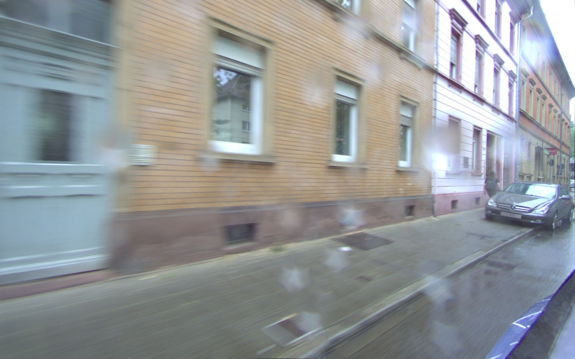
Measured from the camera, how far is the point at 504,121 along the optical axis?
51.0 ft

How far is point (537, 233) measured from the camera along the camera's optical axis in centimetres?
836

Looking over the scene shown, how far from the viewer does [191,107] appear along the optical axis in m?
4.28

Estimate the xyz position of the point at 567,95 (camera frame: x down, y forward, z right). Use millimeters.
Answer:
(-8671, 33378, 31849)

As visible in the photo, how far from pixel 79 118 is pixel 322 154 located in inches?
166

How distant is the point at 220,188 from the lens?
15.2 feet

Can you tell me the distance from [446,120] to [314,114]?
685cm

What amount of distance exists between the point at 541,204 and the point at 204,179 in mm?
10234

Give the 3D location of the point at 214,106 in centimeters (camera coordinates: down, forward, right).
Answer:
(-116, 516, -119)

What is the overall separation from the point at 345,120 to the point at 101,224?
18.9 ft

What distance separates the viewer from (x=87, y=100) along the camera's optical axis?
3619mm

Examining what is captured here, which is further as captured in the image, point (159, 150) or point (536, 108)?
point (536, 108)

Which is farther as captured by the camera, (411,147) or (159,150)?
(411,147)

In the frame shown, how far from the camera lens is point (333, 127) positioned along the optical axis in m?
6.40

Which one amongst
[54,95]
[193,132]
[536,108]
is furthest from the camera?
[536,108]

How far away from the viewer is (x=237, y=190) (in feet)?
15.8

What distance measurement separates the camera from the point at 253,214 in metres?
4.91

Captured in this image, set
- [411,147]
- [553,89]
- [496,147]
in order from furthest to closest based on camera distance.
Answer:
1. [553,89]
2. [496,147]
3. [411,147]

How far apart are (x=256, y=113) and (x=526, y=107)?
21.8m

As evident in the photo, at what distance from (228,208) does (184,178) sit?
0.83 meters

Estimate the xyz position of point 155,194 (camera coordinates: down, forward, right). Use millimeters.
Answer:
(240, 3963, -1710)

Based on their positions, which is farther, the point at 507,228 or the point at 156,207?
the point at 507,228

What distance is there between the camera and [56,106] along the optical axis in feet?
11.3
